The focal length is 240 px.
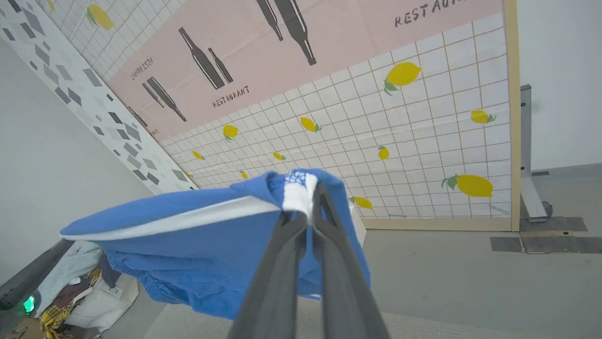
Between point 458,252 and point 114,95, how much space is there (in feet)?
4.556

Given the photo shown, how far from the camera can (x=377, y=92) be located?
570mm

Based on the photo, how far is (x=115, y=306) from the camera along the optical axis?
1274mm

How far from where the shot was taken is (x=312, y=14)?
1.680 feet

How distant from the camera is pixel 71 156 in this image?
1284 millimetres

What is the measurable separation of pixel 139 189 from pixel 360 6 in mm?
1606

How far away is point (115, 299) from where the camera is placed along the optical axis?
4.175 ft

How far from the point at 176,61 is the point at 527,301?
3.705 feet

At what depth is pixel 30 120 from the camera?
1159mm

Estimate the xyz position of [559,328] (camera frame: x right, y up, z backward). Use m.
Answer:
(0.539, -0.331, -0.470)

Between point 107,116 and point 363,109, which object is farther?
point 107,116

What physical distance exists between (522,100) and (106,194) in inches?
75.83

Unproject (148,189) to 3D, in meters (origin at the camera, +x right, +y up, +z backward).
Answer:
(-0.980, -0.130, -1.534)

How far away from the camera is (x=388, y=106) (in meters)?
0.581

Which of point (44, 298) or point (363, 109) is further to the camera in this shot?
point (44, 298)

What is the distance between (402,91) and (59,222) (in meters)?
1.781

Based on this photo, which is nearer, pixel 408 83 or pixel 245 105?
pixel 408 83

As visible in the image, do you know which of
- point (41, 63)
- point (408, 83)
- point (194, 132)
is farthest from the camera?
point (41, 63)

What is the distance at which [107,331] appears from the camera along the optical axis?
1.278 meters

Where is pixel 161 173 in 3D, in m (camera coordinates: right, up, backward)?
(-0.755, -0.022, -1.297)

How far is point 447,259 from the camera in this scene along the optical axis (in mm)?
709

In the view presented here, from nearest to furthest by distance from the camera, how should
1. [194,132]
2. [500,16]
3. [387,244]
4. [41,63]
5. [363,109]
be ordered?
[500,16], [363,109], [387,244], [194,132], [41,63]

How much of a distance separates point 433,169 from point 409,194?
0.121m
